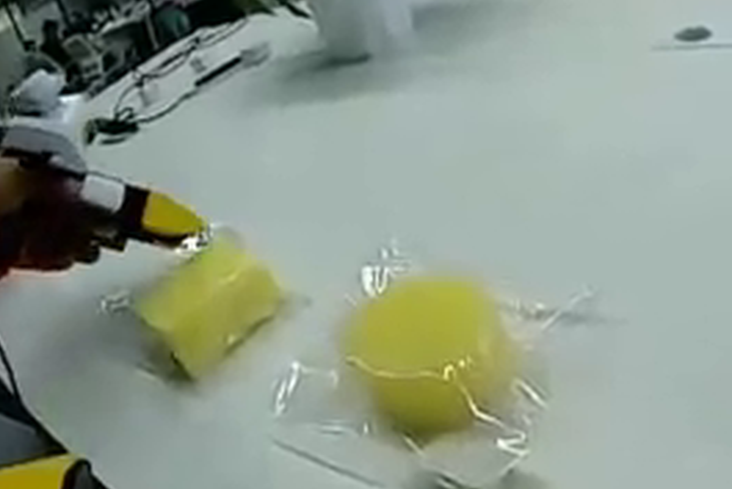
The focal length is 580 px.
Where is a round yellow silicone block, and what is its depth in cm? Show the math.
Pixel: (429, 346)
Endpoints: (370, 393), (498, 312)
Span in the image = √((498 - 370)² + (393 - 312)²) = 151 px
Physical span ≈ 7.2 cm
Depth = focal length × physical span / span in the image = 580 × 7.2 / 151 = 27.7 cm
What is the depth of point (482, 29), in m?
0.806
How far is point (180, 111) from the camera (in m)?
0.994
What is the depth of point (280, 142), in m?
0.667
